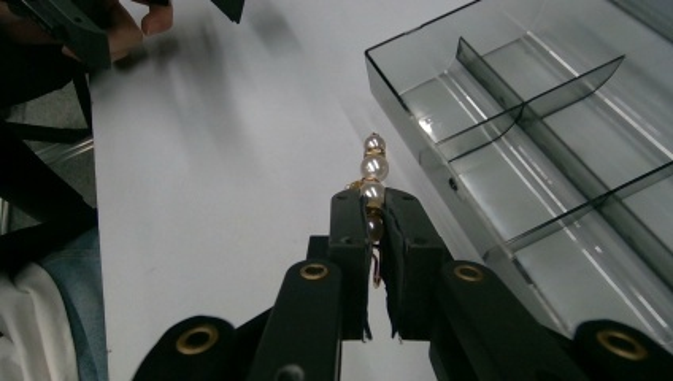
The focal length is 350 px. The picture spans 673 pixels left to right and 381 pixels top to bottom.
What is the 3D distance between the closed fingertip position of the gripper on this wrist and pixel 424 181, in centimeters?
9.4

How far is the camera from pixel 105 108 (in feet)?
0.916

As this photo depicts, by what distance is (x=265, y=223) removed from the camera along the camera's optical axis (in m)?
0.202

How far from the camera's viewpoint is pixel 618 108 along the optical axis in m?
0.191

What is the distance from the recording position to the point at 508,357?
48 millimetres

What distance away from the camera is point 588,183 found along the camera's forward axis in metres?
0.171

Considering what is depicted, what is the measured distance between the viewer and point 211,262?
198 mm

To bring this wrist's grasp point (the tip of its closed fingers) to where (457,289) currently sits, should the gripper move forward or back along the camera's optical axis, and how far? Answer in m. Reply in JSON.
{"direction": "back", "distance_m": 0.050}

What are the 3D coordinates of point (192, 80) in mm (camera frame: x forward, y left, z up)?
(274, 114, 88)

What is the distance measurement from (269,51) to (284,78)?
3.6cm

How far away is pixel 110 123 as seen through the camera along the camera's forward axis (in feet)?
0.886

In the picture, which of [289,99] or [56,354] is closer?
[289,99]

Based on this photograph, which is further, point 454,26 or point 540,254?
point 454,26

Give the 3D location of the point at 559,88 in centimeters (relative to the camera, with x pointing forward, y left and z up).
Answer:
(17.7, -11.5, 5.3)

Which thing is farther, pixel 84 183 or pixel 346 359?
pixel 84 183

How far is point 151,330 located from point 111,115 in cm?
18.0

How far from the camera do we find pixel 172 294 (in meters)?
0.194

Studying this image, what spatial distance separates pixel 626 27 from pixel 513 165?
86 millimetres

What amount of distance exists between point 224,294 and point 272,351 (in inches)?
6.01

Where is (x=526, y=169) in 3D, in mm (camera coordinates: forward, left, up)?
(185, -102, 11)

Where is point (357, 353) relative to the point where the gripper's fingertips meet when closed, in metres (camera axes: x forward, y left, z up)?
(0.050, -0.001, -0.070)

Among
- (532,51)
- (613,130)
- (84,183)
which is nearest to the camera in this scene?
(613,130)

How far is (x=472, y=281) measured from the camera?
6.5 centimetres

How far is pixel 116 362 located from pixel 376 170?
0.181m

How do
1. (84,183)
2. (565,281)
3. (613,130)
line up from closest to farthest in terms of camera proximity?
(565,281) < (613,130) < (84,183)

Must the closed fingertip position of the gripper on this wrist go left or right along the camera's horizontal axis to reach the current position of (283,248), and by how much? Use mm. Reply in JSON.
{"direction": "left", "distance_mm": 38}

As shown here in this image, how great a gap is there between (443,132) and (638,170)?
0.098m
